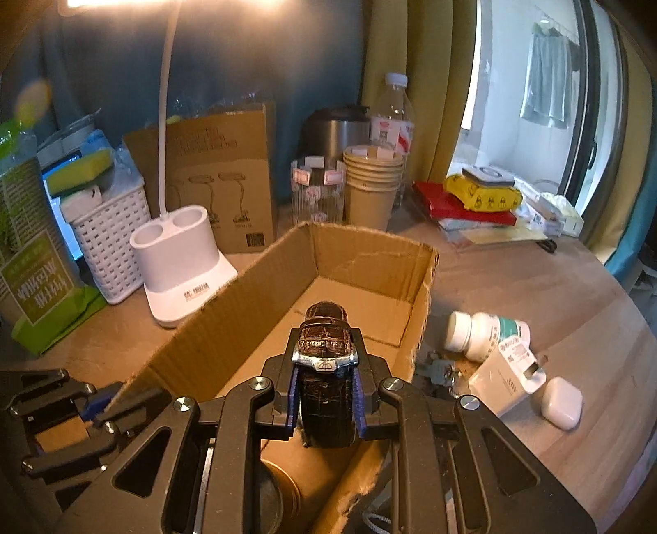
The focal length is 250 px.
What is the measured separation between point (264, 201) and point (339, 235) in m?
0.098

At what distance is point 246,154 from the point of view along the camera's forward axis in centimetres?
22.7

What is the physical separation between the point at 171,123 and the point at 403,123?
283 millimetres

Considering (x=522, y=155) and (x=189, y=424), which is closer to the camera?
(x=189, y=424)

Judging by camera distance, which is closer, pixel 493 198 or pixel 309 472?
pixel 309 472

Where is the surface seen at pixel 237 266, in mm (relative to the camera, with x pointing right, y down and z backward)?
(-102, -2, -285)

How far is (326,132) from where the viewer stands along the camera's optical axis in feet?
0.981

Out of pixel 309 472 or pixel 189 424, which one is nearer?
pixel 189 424

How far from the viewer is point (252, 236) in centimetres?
29.4

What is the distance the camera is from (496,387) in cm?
13.8

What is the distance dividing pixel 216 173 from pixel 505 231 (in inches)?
17.29

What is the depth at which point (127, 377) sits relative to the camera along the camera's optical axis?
16.1 cm

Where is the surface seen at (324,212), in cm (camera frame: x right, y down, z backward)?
(-0.1, -6.3, -27.7)

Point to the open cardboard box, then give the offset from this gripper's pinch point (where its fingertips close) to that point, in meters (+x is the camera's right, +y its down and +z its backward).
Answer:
(246, 312), offset (-0.061, -0.003, -0.057)

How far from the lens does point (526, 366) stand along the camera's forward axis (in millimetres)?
123

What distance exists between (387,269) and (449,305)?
0.086m

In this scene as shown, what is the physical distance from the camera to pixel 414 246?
0.669ft

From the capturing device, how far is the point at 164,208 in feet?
0.717
